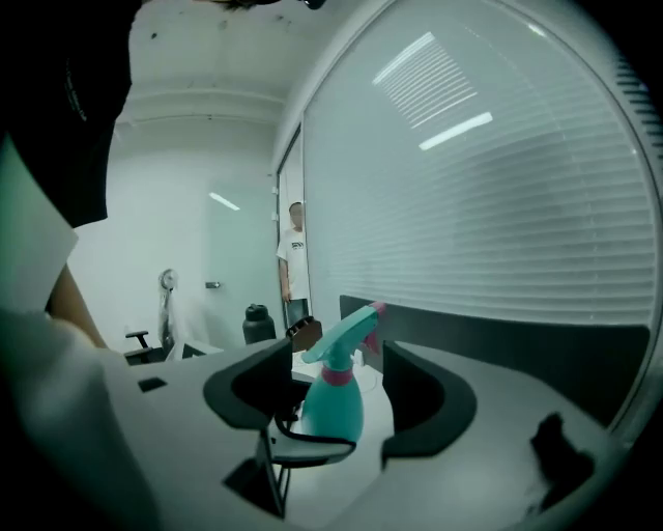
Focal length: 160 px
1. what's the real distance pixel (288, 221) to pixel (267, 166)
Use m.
Approx. 0.85m.
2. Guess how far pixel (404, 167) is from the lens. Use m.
Approx. 0.38m.
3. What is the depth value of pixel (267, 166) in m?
Approx. 1.67m.
